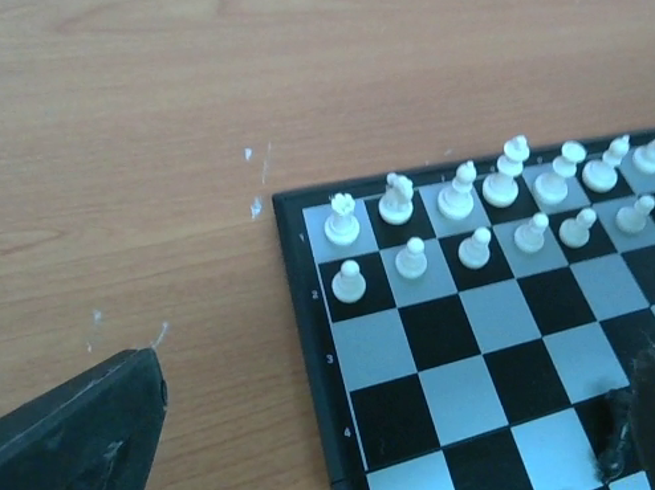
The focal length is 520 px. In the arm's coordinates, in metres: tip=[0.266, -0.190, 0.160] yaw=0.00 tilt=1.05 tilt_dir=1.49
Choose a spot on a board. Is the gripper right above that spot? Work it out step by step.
Board: at (460, 382)
Spot straight below the gripper: (353, 475)
Error right in the image ~ 0.046 m
Error up in the image ~ 0.038 m
Image right, in the arm's axes = (cos(yaw), sin(yaw)) = (cos(0.00), sin(0.00)) = (1.000, 0.000)
Image up, in the arm's axes = (-sin(yaw), cos(yaw)) = (0.000, 1.000)
Move = error right * image right + error up * image up = 0.046 * (1.000, 0.000) + 0.038 * (0.000, 1.000) = (0.046, 0.038) m
Goal = tip + move = (0.266, -0.190) + (0.046, 0.038) = (0.312, -0.152) m
Length of the move = sqrt(0.046**2 + 0.038**2) = 0.060 m
Lined up (within 0.02 m)? 0.060 >= 0.02, so no
